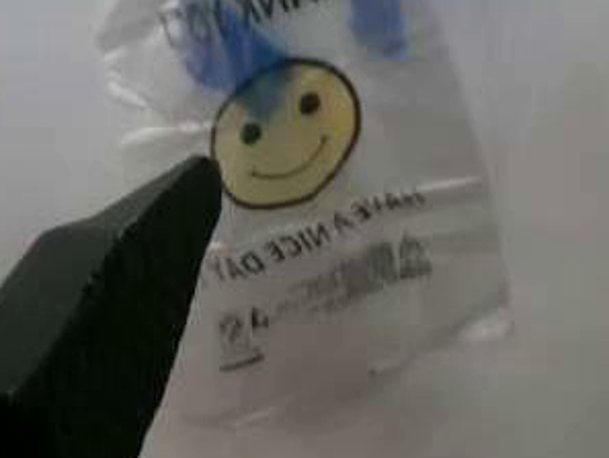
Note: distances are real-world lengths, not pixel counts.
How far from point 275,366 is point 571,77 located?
308mm

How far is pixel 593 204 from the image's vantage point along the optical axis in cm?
52.0

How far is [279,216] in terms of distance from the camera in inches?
21.60

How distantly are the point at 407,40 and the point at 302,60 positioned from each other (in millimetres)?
86

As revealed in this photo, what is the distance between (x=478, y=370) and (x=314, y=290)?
0.16m

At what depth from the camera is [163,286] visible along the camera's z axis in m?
0.10

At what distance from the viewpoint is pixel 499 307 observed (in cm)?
56.8

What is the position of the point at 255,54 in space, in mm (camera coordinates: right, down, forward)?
(-37, -102, 529)

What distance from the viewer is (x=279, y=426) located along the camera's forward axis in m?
0.65

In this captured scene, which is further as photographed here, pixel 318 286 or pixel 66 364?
pixel 318 286

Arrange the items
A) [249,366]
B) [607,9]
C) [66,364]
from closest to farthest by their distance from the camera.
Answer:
[66,364]
[607,9]
[249,366]

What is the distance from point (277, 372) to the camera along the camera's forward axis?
598 millimetres

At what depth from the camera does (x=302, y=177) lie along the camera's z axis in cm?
54.7

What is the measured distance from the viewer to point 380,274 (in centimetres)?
57.8

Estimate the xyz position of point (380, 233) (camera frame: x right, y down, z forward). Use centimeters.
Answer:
(6.5, 0.3, 56.7)

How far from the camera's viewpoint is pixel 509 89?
0.51m

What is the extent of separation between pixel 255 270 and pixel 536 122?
0.24 metres

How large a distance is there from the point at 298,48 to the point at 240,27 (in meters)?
0.05

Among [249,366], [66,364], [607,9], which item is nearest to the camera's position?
[66,364]

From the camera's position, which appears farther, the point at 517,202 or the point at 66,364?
the point at 517,202

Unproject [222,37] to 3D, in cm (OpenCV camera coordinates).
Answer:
(-6.1, -11.1, 52.6)

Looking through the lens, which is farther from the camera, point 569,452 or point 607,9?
point 569,452

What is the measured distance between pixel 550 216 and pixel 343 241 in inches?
6.88
